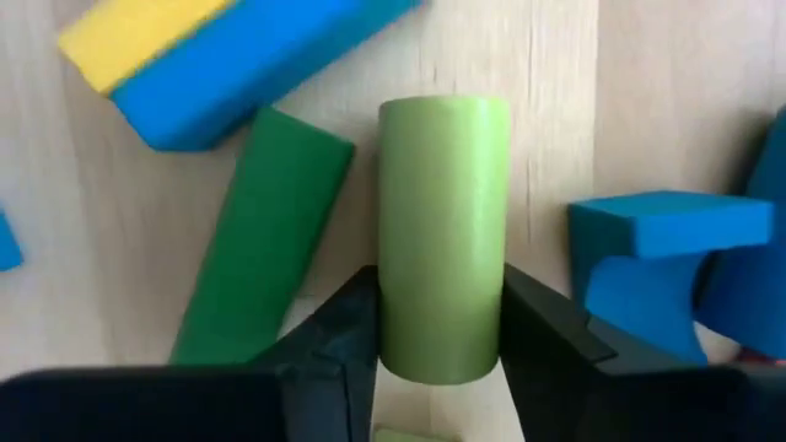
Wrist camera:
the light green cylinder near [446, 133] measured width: 2.7 cm.
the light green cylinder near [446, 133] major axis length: 5.9 cm.
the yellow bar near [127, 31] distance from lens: 7.9 cm.
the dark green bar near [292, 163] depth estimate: 9.3 cm.
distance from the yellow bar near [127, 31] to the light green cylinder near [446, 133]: 6.7 cm.
